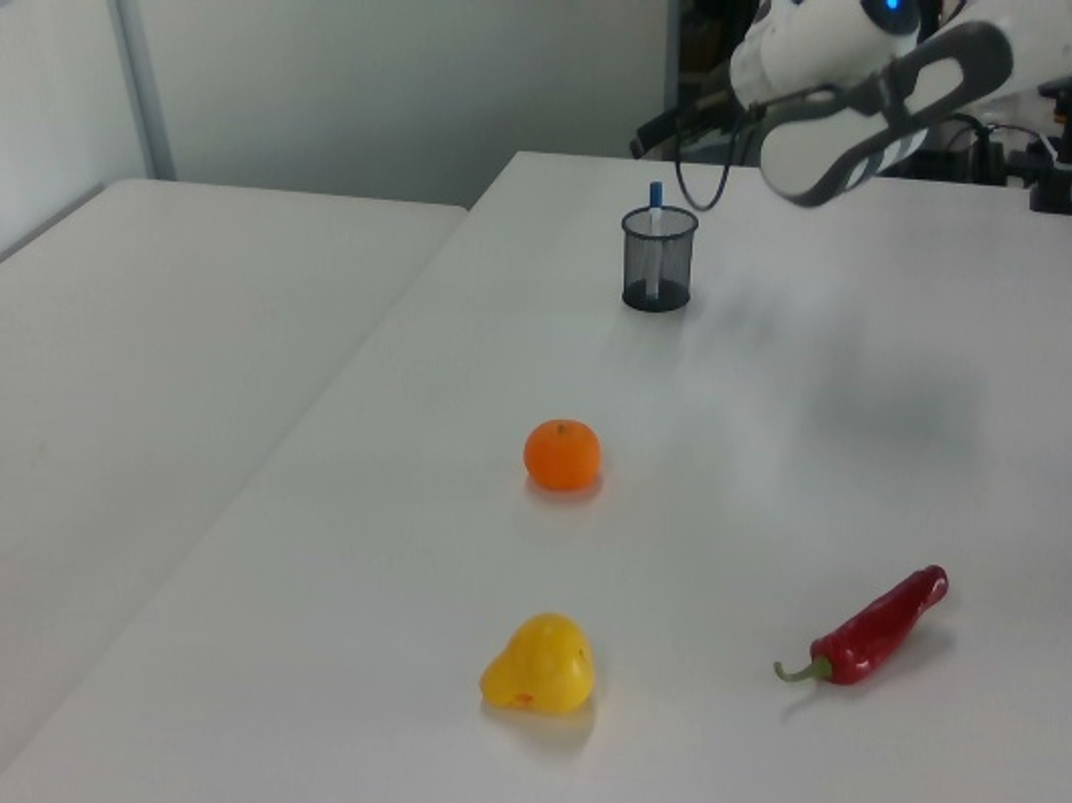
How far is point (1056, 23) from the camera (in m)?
0.95
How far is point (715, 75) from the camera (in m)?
1.29
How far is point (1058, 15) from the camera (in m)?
0.95
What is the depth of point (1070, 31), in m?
0.95
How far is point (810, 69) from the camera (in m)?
1.17
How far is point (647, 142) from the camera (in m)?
1.34
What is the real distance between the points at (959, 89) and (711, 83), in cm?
33.2
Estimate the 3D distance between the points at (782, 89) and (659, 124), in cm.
14.9
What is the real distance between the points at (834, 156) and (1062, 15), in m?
0.21
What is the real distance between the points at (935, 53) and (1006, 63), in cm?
5.6
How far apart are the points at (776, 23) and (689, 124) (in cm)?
14.6
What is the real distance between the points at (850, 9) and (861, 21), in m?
0.01
